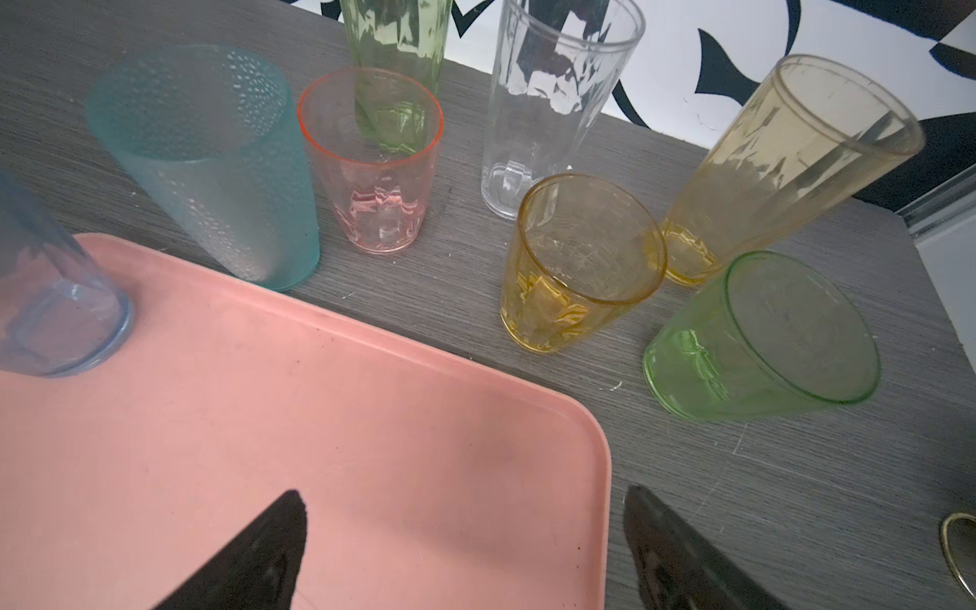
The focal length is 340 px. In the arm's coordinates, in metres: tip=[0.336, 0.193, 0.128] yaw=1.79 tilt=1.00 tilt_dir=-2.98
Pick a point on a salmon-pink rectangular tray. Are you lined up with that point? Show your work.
Salmon-pink rectangular tray: at (445, 466)
Where the gripper would land if lowered straight down: (443, 512)
Offset right in the picture: about 0.000 m
Offset up in the picture: about 0.022 m
Picture right, in the arm's axes = (cos(yaw), sin(yaw)) = (cos(1.79), sin(1.79)) = (-0.217, 0.976)
Picture up, in the arm's axes = (-sin(yaw), cos(yaw)) = (-0.976, -0.217)
Move = offset right * picture right + offset up * picture up = 0.000 * (-0.217, 0.976) + 0.022 * (-0.976, -0.217) = (-0.021, -0.005) m
Target = tip + move = (0.336, 0.193) + (-0.021, -0.005) = (0.315, 0.188) m
Length of the move = sqrt((-0.021)^2 + (-0.005)^2) = 0.022 m
Lined up (within 0.02 m)? 0.022 >= 0.02, so no
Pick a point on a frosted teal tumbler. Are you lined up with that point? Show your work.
Frosted teal tumbler: at (191, 111)
Where the gripper would land if lowered straight down: (443, 512)
Offset right in the picture: about -0.146 m
Offset up in the picture: about 0.174 m
Picture right, in the arm's axes = (cos(yaw), sin(yaw)) = (cos(1.79), sin(1.79)) = (-0.217, 0.976)
Picture up, in the arm's axes = (-sin(yaw), cos(yaw)) = (-0.976, -0.217)
Move = offset right * picture right + offset up * picture up = -0.146 * (-0.217, 0.976) + 0.174 * (-0.976, -0.217) = (-0.138, -0.180) m
Target = tip + move = (0.336, 0.193) + (-0.138, -0.180) = (0.198, 0.013) m
Length of the move = sqrt((-0.138)^2 + (-0.180)^2) = 0.227 m
Lined up (within 0.02 m)? 0.227 >= 0.02, so no
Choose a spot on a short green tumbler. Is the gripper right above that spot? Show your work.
Short green tumbler: at (713, 375)
Where the gripper would land if lowered straight down: (443, 512)
Offset right in the picture: about 0.148 m
Offset up in the picture: about 0.061 m
Picture right, in the arm's axes = (cos(yaw), sin(yaw)) = (cos(1.79), sin(1.79)) = (-0.217, 0.976)
Picture up, in the arm's axes = (-sin(yaw), cos(yaw)) = (-0.976, -0.217)
Move = offset right * picture right + offset up * picture up = 0.148 * (-0.217, 0.976) + 0.061 * (-0.976, -0.217) = (-0.092, 0.131) m
Target = tip + move = (0.336, 0.193) + (-0.092, 0.131) = (0.244, 0.324) m
Length of the move = sqrt((-0.092)^2 + 0.131^2) = 0.160 m
Lined up (within 0.02 m)? 0.160 >= 0.02, so no
